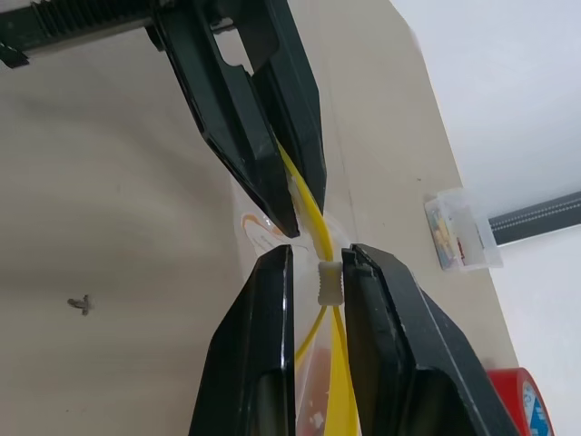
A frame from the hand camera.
> Determine whether the spot at pixel (199, 21) is positioned farther from the camera than the spot at pixel (474, 227).
no
> The small white slider at (329, 283) is how far from the camera, in mm? Number only.
98
> Distance of the spot at pixel (300, 82) from the lens, in mm? Number only.
110
> What distance separates the spot at pixel (562, 228) from the camera, in mm? Number only.
679
> In this picture, how far from the camera is the spot at pixel (317, 246), in mm? Number only.
110
> how far away is the spot at pixel (240, 141) from the camera in this shot
(in mm) Number only.
105
> What is the distance between the camera and the spot at pixel (64, 44), in mm? Number only.
105
